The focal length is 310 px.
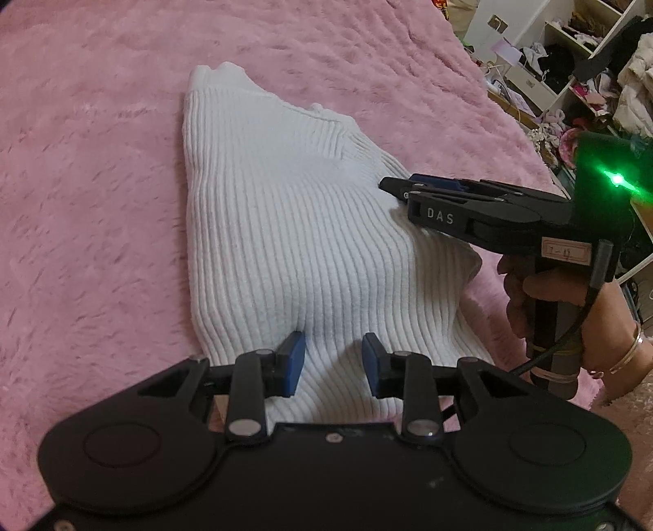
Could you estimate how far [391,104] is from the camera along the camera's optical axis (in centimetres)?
37.6

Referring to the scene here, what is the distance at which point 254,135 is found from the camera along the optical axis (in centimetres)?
20.1

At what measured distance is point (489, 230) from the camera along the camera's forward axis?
0.133 meters

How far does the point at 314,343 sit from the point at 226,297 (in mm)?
50

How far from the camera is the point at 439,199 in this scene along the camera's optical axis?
159mm

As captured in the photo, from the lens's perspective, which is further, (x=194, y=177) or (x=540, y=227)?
(x=194, y=177)

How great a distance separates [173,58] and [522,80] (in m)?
2.395

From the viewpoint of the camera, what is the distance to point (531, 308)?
17.0cm

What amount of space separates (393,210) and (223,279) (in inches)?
4.20

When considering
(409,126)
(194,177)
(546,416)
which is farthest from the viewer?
(409,126)

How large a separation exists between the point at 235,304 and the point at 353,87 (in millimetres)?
351

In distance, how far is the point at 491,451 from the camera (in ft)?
0.162

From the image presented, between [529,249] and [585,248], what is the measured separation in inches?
1.19

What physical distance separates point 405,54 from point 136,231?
2.511 feet

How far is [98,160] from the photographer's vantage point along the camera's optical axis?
0.157 meters

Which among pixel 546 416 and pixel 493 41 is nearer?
pixel 546 416

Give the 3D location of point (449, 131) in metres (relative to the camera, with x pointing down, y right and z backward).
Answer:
(-0.207, 0.171, -0.408)

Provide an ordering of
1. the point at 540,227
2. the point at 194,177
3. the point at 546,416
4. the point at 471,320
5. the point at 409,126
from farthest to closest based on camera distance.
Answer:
the point at 409,126 > the point at 471,320 > the point at 194,177 > the point at 540,227 > the point at 546,416

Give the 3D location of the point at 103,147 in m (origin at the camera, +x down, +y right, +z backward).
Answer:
(-0.089, -0.173, -0.164)

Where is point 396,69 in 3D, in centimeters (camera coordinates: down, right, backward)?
(-40.9, 12.2, -52.5)

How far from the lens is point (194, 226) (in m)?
0.156

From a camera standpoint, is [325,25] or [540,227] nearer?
[540,227]

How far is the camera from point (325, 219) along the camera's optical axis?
0.545ft
